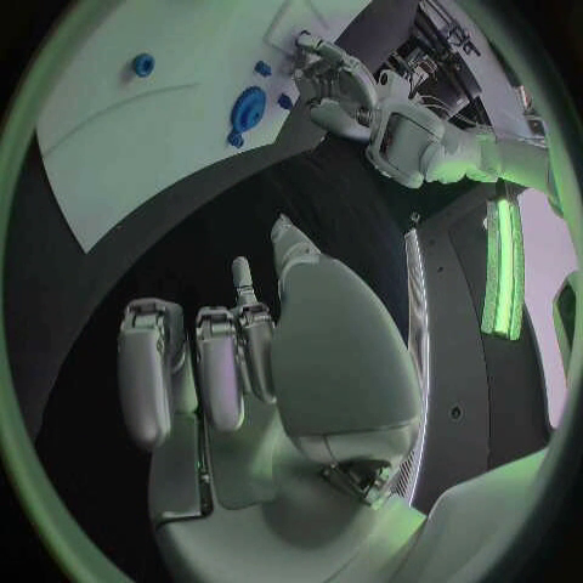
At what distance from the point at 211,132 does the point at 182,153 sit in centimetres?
4.7

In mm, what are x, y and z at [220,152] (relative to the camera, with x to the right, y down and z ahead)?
(-105, -178, 216)

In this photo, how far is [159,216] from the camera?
205 millimetres

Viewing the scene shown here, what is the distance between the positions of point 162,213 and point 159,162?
91 mm

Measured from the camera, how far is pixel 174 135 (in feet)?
0.409

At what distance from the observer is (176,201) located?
0.221m

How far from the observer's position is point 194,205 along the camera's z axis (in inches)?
10.95

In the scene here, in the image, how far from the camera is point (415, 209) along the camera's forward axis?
1.705m

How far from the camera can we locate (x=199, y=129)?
0.487 ft

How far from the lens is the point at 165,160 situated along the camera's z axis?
0.458ft

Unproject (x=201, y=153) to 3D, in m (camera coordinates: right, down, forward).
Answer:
(-0.120, -0.156, 0.184)

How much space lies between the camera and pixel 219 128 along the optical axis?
0.570 ft

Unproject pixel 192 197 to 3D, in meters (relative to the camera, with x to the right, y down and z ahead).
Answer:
(-0.170, -0.137, 0.253)

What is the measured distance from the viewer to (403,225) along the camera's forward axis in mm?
1910
